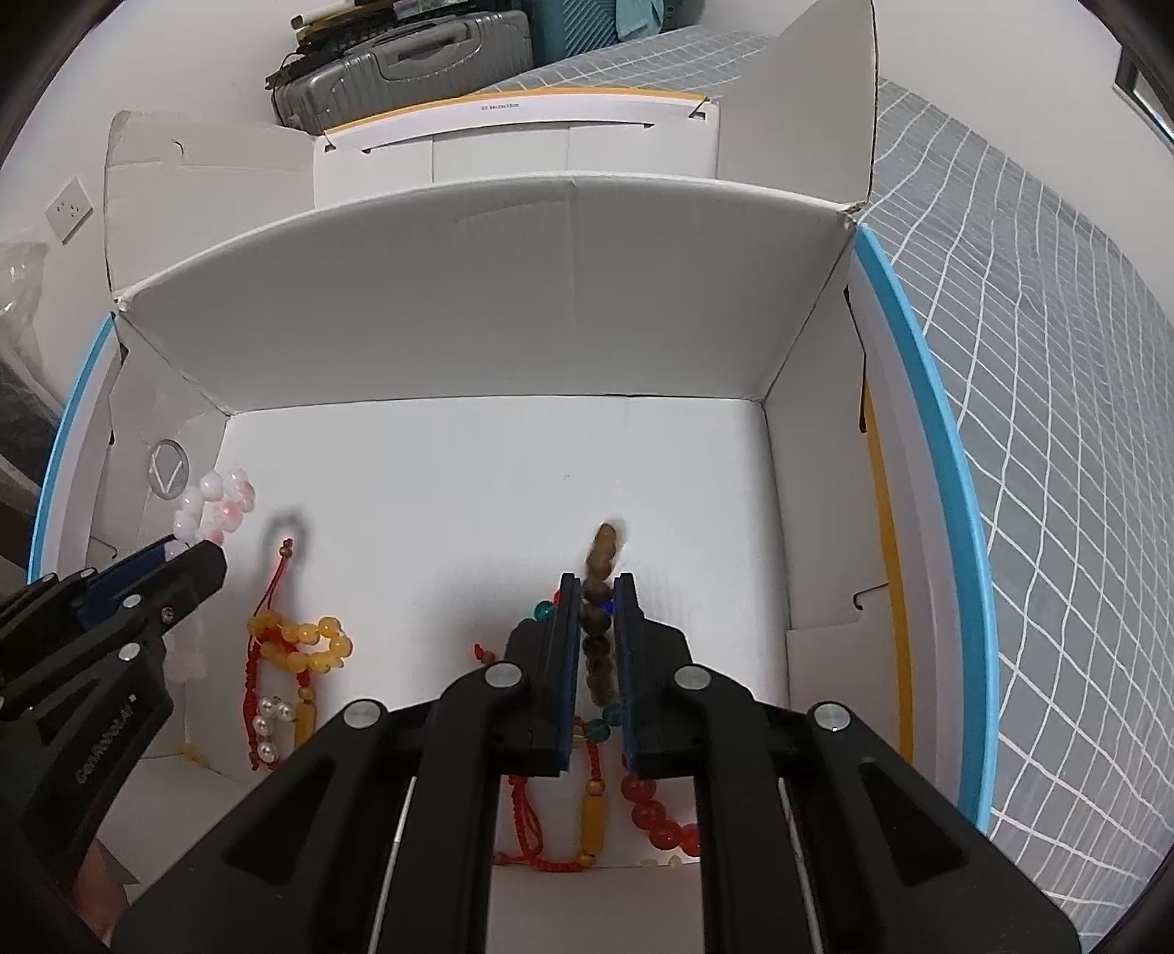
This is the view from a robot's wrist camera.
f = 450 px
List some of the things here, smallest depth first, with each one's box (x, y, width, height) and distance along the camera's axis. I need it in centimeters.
- red string bracelet: [495, 741, 110, 132]; 14.3 cm
- red bead bracelet: [621, 774, 80, 83]; 14.3 cm
- red string bracelet: [242, 538, 67, 233]; 15.2 cm
- white cardboard box: [30, 0, 967, 951]; 18.3 cm

